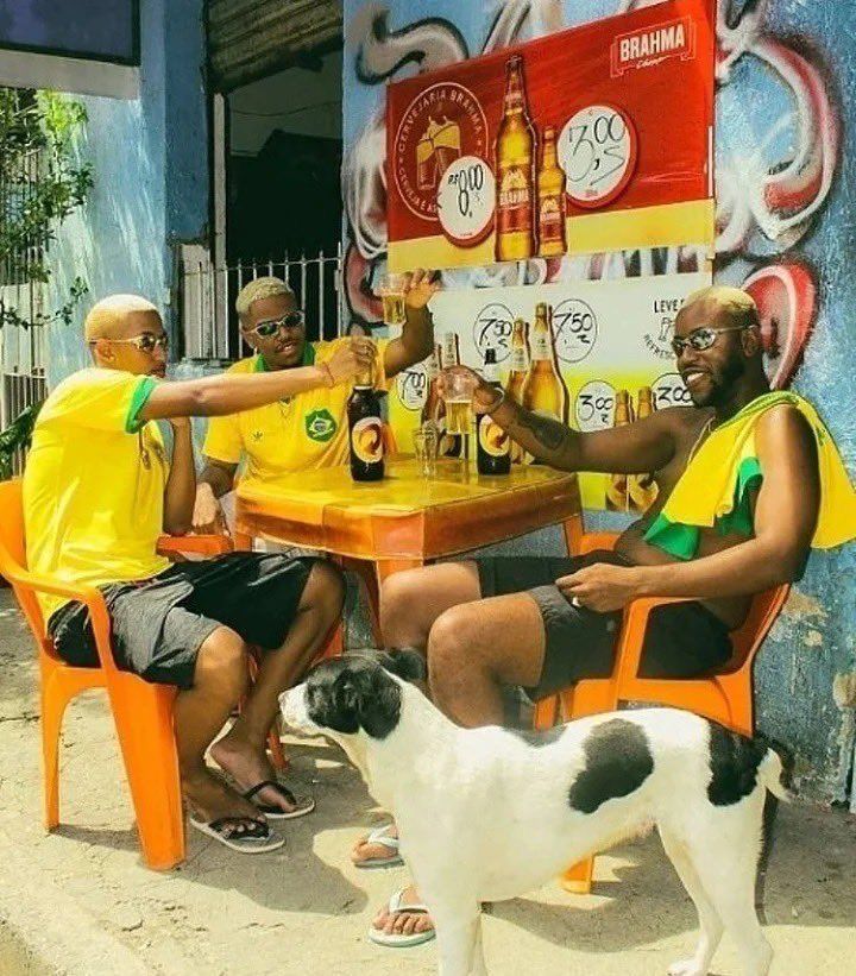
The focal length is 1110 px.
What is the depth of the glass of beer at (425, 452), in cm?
415.6
